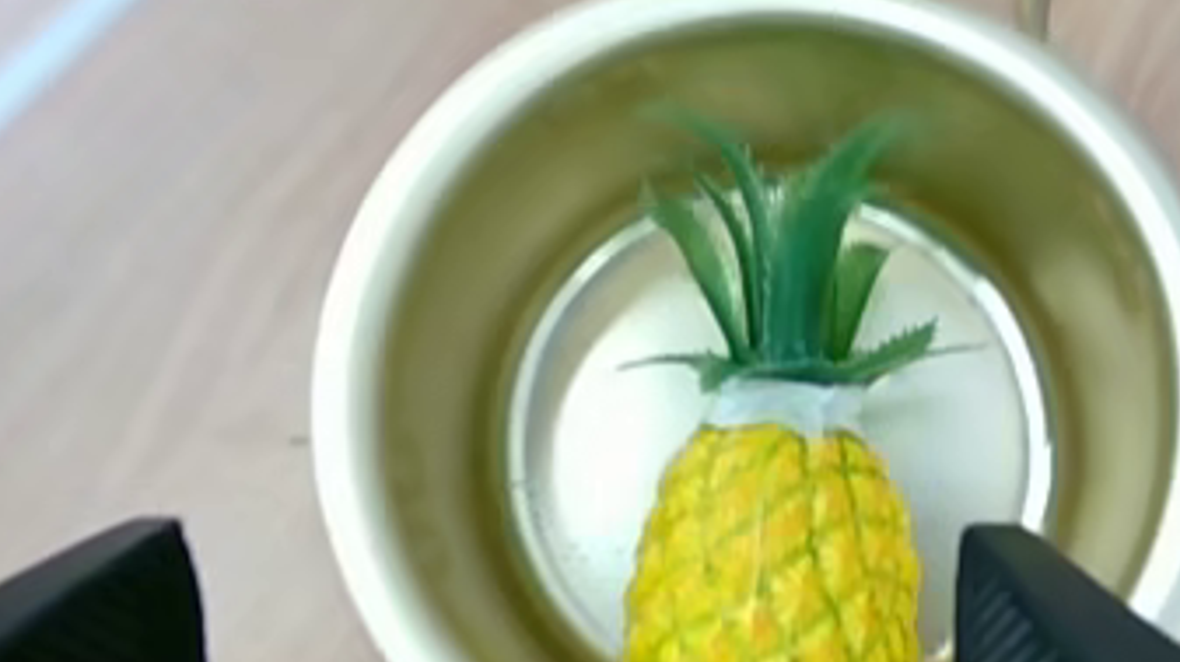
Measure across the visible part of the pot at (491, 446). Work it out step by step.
Real size ≈ 16.2 cm
Opposite edges: (387, 659), (1162, 168)
Size in pixels = sqrt((1162 - 387)^2 + (659 - 168)^2) = 917 px
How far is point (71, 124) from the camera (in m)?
0.35
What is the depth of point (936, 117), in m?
0.28
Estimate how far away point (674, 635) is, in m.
0.24
